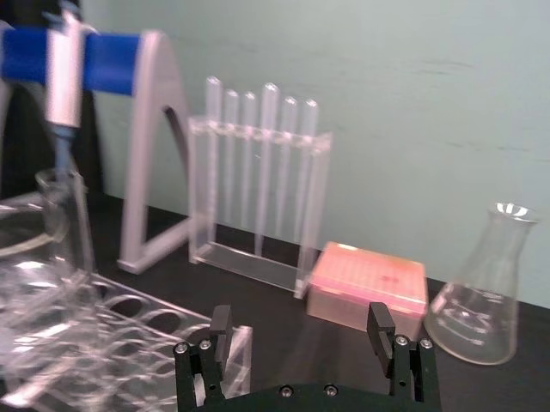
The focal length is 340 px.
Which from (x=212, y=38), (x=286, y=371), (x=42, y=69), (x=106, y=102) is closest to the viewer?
(x=286, y=371)

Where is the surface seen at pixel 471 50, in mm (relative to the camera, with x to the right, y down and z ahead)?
(338, -269, 575)

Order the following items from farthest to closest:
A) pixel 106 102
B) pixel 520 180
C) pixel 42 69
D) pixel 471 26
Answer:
pixel 106 102
pixel 520 180
pixel 471 26
pixel 42 69

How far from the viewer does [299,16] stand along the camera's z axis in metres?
0.670

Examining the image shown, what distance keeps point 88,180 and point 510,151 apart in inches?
39.81

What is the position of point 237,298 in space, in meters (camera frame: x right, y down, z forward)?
(-0.043, 0.107, 0.394)

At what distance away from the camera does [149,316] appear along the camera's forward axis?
14.03 inches

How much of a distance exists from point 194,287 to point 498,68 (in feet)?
1.981

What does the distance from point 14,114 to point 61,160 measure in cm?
52.3

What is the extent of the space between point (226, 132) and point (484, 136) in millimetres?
498

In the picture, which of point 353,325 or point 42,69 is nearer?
point 353,325

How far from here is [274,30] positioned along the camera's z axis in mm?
699

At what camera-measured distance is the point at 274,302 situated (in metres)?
0.391

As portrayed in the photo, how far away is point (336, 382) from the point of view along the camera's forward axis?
300 mm

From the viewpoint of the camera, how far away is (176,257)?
18.51 inches

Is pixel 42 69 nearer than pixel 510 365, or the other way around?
pixel 510 365

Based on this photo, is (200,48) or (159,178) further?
(159,178)

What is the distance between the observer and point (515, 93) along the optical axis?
57.4 centimetres

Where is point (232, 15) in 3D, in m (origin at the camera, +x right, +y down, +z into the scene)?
(-0.090, -0.411, 0.721)

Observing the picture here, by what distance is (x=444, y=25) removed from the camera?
57.8 centimetres

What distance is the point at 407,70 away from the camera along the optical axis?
0.622 metres

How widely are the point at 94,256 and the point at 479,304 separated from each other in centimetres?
46.2

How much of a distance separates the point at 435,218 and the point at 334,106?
12.39 inches
